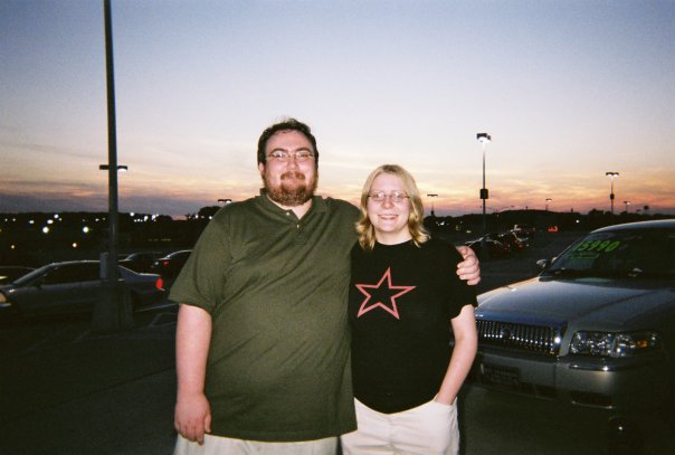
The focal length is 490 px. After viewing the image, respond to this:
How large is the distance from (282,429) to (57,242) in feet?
254

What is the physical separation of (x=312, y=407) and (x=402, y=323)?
0.56 m

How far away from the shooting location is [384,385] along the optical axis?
7.44 ft

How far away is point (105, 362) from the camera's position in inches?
278

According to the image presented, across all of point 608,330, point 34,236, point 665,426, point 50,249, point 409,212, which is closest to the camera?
point 409,212

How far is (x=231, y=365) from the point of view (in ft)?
6.94

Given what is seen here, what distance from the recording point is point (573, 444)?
4027 millimetres

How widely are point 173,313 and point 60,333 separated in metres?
2.66

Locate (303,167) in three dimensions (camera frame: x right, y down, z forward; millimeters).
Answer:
(-167, -296, 2387)

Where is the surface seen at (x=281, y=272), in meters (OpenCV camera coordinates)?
(-0.25, 0.19, 2.12)

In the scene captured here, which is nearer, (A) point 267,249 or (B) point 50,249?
(A) point 267,249

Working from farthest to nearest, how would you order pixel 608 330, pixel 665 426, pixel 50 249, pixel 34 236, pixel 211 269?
pixel 34 236 > pixel 50 249 > pixel 665 426 > pixel 608 330 > pixel 211 269

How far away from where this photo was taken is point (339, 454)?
4309 mm

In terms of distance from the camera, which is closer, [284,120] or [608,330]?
[284,120]

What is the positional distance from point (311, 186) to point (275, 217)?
0.26 metres

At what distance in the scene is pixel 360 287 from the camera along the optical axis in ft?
7.73

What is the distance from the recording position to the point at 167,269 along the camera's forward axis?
2216 centimetres

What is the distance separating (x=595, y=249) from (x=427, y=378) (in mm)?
3834

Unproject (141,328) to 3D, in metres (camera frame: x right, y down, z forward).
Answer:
(-3.96, 2.03, 9.80)

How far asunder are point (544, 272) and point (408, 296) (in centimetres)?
358

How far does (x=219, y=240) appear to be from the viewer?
2129 mm

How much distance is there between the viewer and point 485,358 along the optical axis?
13.2 ft

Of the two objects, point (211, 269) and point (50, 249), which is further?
point (50, 249)
